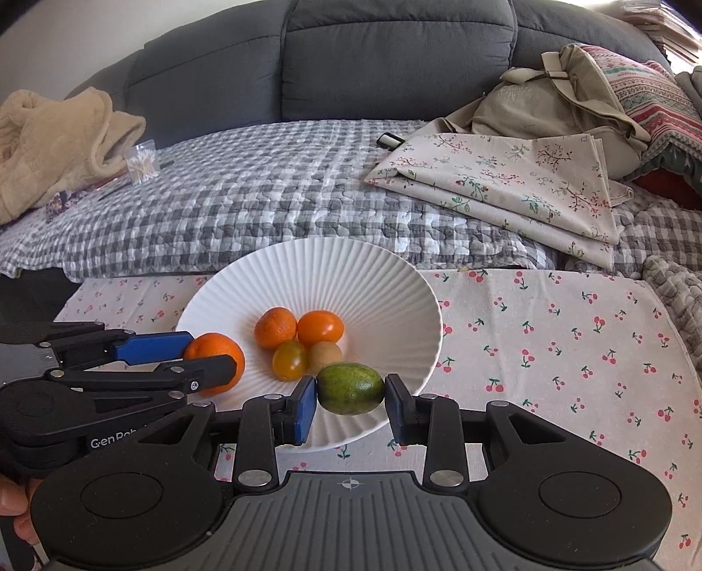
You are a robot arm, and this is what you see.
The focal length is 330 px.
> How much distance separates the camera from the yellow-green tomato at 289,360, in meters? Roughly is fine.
About 0.24 meters from the camera.
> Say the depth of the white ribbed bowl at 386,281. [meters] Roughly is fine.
Close to 0.29 meters.
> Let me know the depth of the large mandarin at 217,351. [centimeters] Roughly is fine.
Maybe 19 centimeters.
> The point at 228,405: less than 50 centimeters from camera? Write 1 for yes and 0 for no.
1
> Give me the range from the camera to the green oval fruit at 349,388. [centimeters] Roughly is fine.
13 centimeters or so.
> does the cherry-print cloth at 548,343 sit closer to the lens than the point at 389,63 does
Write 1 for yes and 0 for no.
1
